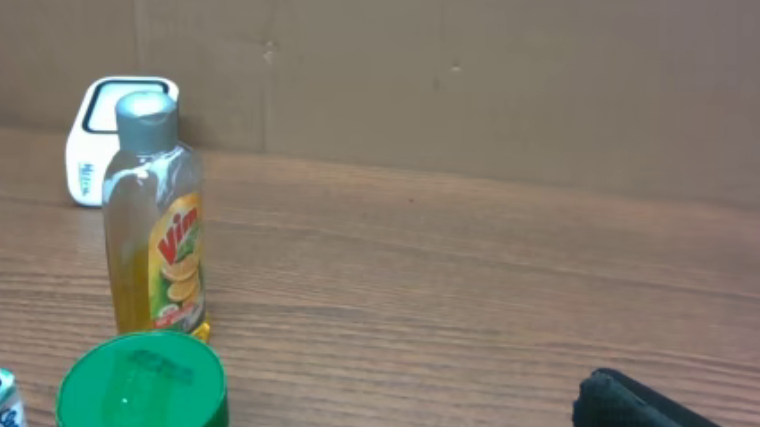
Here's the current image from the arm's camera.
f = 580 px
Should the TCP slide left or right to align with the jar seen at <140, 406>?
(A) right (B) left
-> B
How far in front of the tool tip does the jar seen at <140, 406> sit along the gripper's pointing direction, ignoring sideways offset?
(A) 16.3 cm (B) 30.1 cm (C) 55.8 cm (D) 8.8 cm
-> D
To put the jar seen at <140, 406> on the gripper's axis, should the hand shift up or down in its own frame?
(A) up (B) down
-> B
